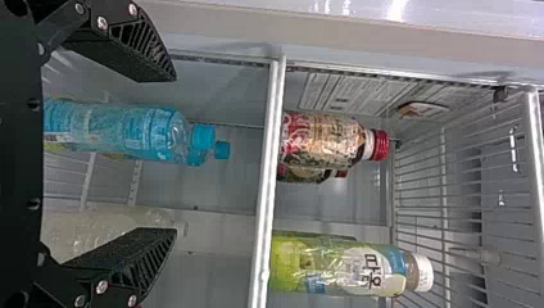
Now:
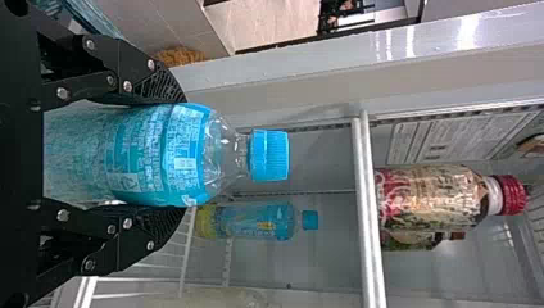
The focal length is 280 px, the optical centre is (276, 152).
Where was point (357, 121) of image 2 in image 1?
[275, 64]
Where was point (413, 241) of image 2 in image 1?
[307, 176]
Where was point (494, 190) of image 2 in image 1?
[370, 141]
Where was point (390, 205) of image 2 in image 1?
[291, 144]
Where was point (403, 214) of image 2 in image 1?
[300, 152]
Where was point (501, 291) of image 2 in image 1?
[362, 217]
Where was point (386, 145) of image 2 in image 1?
[300, 91]
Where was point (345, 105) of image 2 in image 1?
[268, 46]
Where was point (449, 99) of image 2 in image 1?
[356, 59]
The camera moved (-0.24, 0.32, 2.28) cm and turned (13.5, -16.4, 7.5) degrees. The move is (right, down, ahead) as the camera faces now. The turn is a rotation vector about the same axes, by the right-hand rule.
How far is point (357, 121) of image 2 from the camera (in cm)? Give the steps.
In image 1: (275, 64)
Lens distortion: small
Corrected for the turn = (275, 64) rotated by (-13.5, 16.4, -7.5) degrees = (348, 127)
Parallax in x = 348 - 357 = -9 px, too small to triangulate
Depth: about 26.8 cm
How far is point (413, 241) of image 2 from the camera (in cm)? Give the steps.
In image 1: (307, 176)
Lens distortion: small
Corrected for the turn = (307, 176) rotated by (-13.5, 16.4, -7.5) degrees = (405, 240)
Parallax in x = 405 - 413 = -8 px, too small to triangulate
Depth: about 38.3 cm
